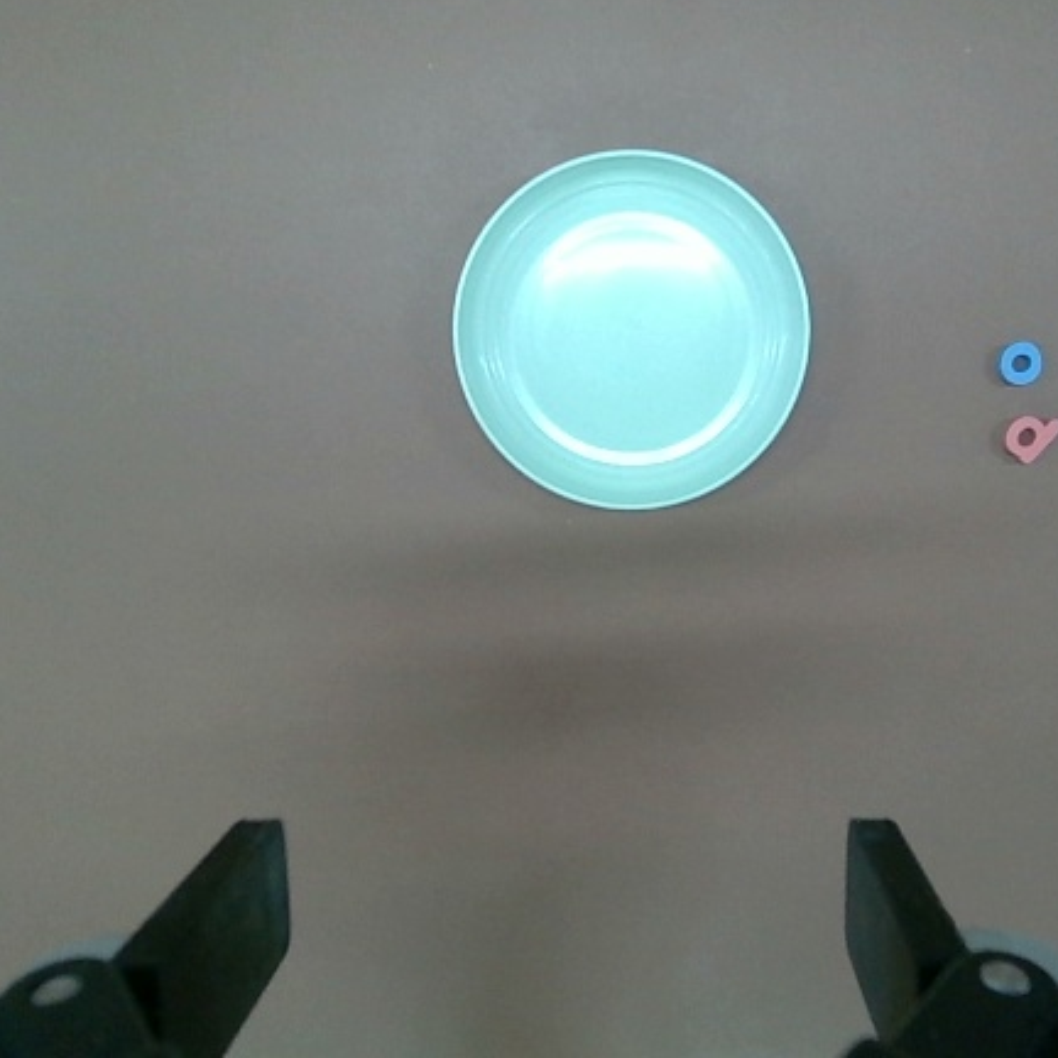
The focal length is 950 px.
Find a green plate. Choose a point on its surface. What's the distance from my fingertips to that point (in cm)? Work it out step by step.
Where the fingertips would meet: at (570, 839), depth: about 16.4 cm
Green plate: at (630, 329), depth: about 54.6 cm
Forward = object depth - fingertip depth = 54.6 - 16.4 = 38.2 cm
Right of the fingertips: about 1.1 cm
Down from the fingertips: about -14.9 cm
Straight-line distance = sqrt(forward^2 + right^2 + down^2) = sqrt(38.2^2 + 1.1^2 + (-14.9)^2) = 41.0 cm
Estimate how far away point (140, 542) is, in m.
0.566
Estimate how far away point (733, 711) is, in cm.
58.7
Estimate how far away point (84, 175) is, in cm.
53.4
